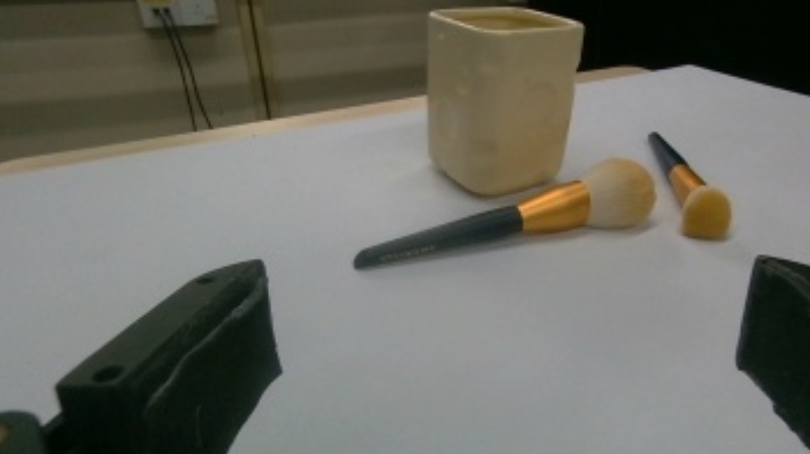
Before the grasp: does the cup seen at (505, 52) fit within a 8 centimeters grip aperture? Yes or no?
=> No.
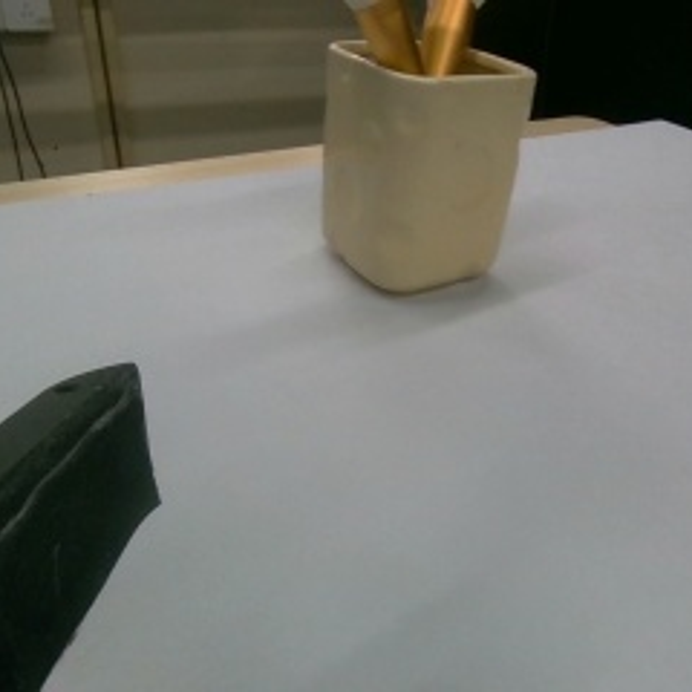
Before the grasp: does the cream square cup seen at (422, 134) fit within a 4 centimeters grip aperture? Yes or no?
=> No.
